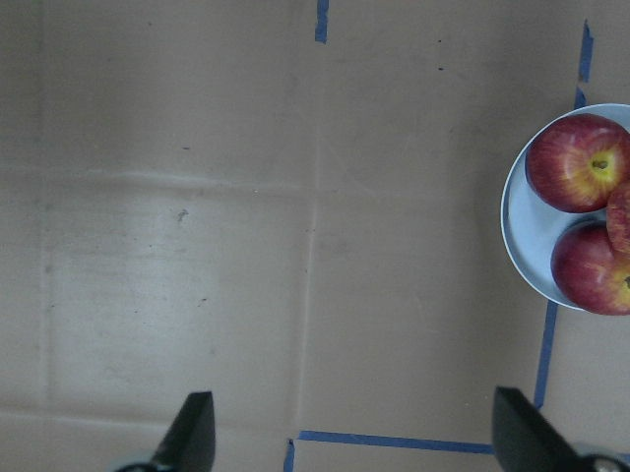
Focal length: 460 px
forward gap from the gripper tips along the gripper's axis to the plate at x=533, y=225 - 25 centimeters
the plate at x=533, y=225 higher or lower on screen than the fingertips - higher
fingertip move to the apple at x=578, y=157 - right: 18 centimeters; up: 10 centimeters; forward: 19 centimeters
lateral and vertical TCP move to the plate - right: 18 centimeters; up: 4 centimeters
